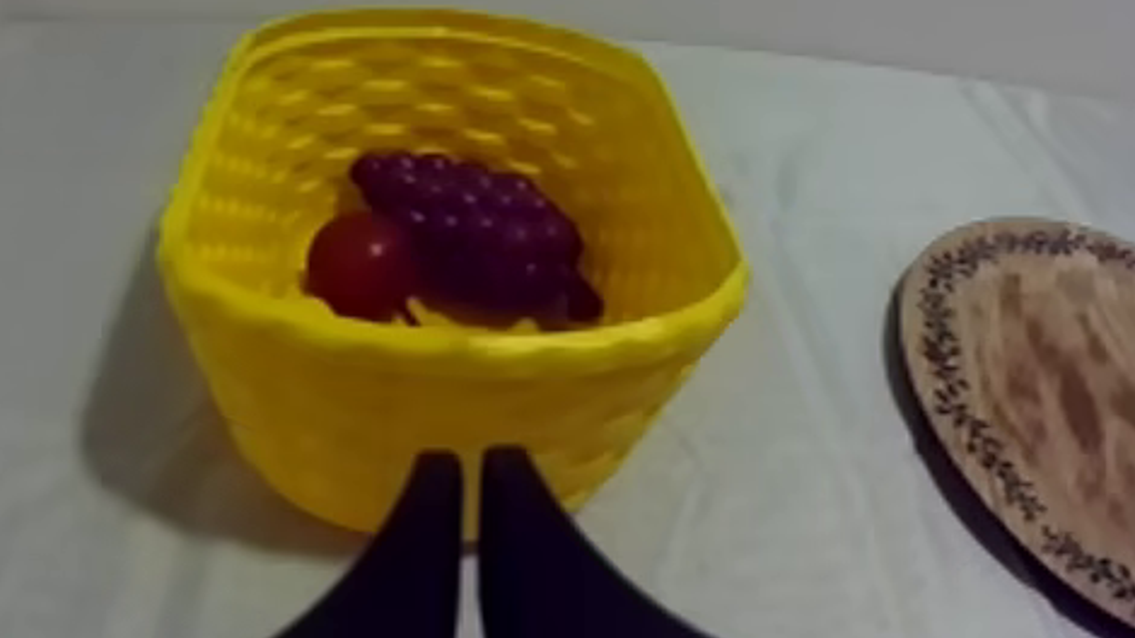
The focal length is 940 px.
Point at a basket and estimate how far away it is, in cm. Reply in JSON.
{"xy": [363, 402], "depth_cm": 26.2}
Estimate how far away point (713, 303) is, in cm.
27.3
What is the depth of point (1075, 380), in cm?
38.3
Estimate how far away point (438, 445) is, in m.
0.272
